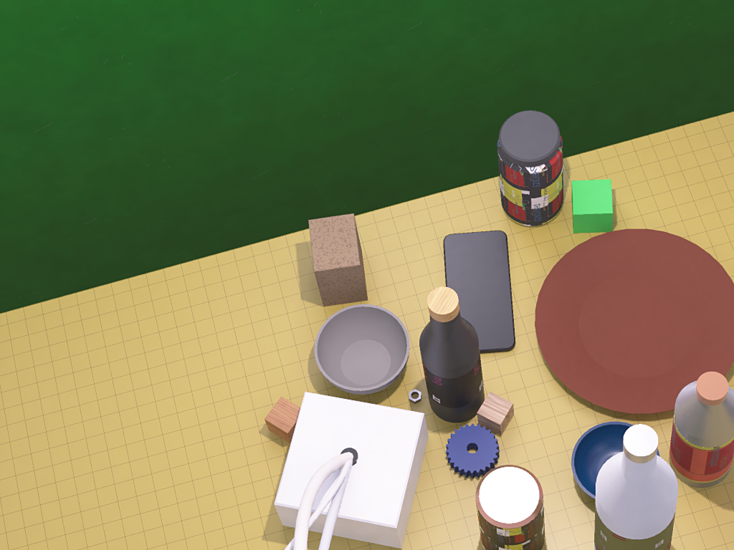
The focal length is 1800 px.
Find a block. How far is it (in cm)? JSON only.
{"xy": [592, 205], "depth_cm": 197.9}
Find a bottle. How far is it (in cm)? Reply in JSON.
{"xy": [636, 496], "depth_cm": 163.0}
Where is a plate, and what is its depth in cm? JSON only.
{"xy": [636, 319], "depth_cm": 195.3}
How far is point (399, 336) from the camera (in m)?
1.949
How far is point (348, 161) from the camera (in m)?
2.451
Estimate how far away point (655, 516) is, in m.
1.649
